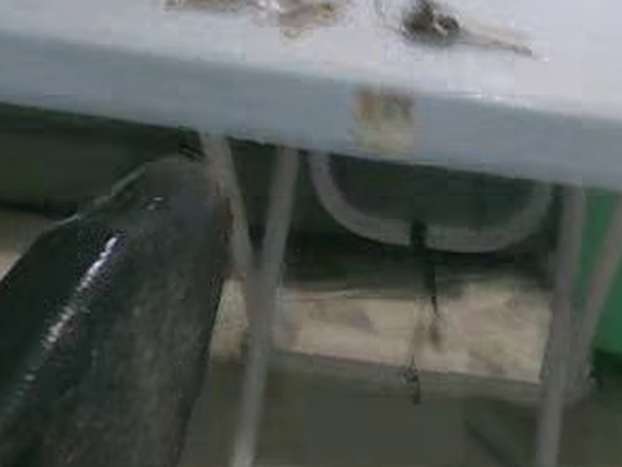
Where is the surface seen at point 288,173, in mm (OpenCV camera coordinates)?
(-23, -67, 958)

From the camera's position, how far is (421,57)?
0.471m

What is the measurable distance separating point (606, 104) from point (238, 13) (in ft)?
0.754

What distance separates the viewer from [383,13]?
54.3 cm

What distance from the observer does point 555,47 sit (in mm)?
504

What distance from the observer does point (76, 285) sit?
7.3 cm

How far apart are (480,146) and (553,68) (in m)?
0.085

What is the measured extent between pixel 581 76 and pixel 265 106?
0.573 ft

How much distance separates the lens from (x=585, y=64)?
0.479 m

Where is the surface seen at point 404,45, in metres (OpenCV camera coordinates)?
(0.054, -0.109, 0.488)

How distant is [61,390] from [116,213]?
0.021 metres

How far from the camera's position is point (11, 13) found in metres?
0.495

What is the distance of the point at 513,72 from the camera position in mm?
460

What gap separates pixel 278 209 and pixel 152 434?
0.867 metres

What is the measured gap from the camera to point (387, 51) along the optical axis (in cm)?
47.5

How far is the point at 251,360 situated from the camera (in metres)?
0.964

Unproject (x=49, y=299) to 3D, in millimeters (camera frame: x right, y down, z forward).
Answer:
(-20, 5, 71)

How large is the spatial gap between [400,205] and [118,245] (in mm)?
863
